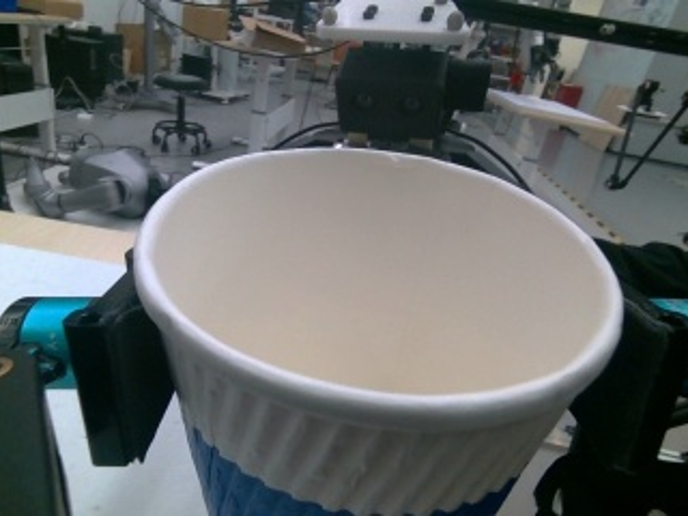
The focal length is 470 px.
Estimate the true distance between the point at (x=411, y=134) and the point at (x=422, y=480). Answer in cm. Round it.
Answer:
Looks like 15cm.
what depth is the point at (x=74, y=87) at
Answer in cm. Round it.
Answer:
Depth: 347cm.
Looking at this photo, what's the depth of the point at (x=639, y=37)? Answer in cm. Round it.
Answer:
Approximately 93cm.
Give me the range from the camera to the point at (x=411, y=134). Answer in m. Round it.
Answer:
Roughly 0.19m from the viewpoint.
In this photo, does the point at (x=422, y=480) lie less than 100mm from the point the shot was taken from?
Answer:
Yep
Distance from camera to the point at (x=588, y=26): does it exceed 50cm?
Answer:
Yep
